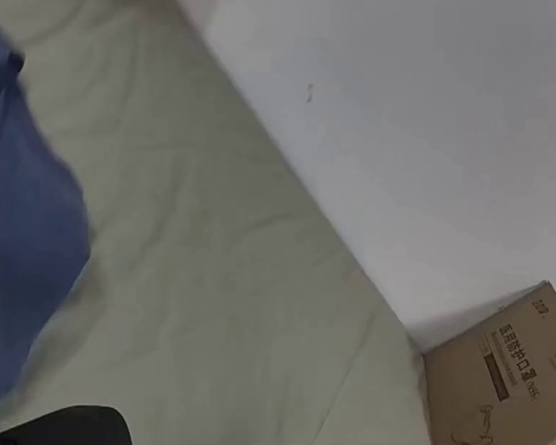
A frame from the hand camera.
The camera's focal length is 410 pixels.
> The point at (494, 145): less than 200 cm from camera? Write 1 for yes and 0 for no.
1
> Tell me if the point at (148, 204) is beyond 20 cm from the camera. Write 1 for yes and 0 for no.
1
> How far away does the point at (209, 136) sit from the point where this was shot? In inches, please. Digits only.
31.8
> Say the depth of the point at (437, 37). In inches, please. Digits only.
40.5
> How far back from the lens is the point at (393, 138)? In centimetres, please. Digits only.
113.9
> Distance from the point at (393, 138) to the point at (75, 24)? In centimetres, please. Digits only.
87.8
